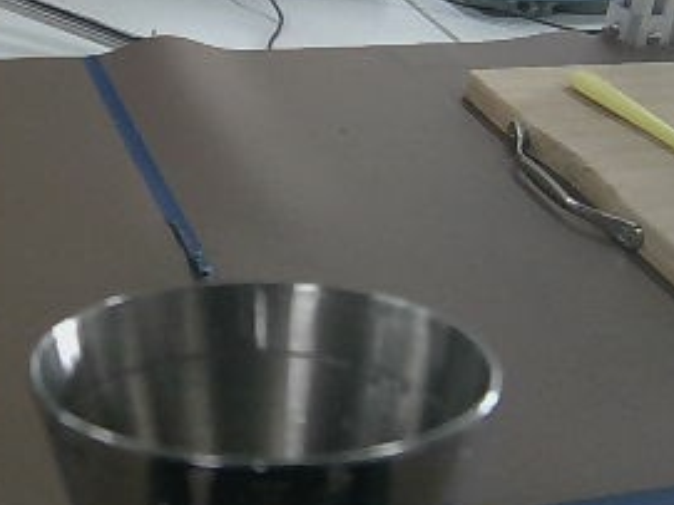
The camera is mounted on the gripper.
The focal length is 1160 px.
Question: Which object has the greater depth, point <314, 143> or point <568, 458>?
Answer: Point <314, 143>.

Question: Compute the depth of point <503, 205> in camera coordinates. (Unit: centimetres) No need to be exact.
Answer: About 60 cm.

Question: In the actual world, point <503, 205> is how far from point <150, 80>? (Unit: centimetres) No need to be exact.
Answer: About 22 cm.

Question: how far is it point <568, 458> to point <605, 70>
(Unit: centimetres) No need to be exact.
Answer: About 36 cm.

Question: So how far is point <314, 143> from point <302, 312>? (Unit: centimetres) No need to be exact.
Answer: About 43 cm.

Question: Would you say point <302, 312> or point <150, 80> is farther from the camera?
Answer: Point <150, 80>.

